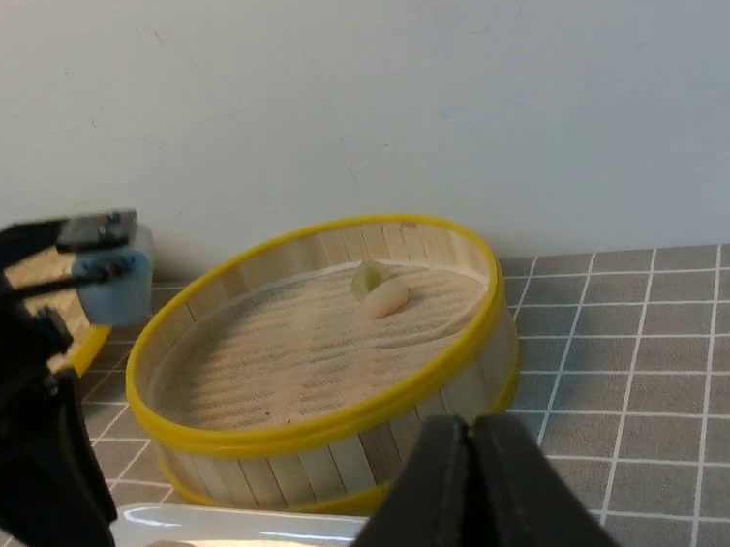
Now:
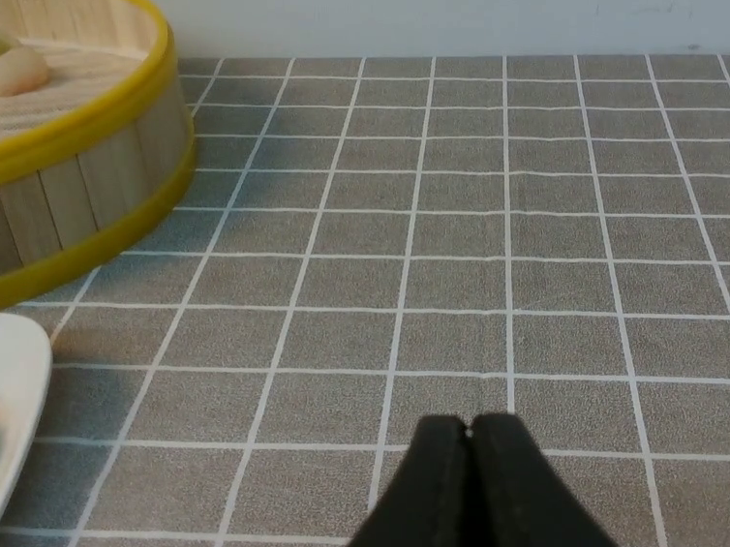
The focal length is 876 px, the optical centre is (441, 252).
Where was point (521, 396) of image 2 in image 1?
out of view
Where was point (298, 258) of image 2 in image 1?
[607, 462]
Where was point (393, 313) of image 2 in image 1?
[690, 520]
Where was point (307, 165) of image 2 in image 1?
[610, 365]
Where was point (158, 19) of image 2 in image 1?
[487, 254]
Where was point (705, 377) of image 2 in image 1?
out of view
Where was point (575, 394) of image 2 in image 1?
out of view
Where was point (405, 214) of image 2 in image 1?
[697, 418]
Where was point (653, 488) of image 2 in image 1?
out of view
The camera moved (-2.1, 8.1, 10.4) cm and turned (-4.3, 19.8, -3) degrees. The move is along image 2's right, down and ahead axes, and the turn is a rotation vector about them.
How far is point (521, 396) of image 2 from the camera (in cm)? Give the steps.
Match in image 1: out of view, so can't triangulate
Depth by eye ≈ 34.1 cm
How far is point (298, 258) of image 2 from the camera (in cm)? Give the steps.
Match in image 1: (607, 462)
Lens distortion: small
With the camera's turn undone = (607, 462) rotated by (4.3, -19.8, 3) degrees = (292, 393)
Shift in y = 393 − 258 = 135 px
Pixels from centre = 393 − 252 = 141 px
Depth = (focal length × move down − pixels from centre × move ahead) / shift = (876 × 8.1 − 141 × 10.4) / 135 = (7095.6 − 1466.4) / 135 = 5629.2 / 135 = 41.7 cm
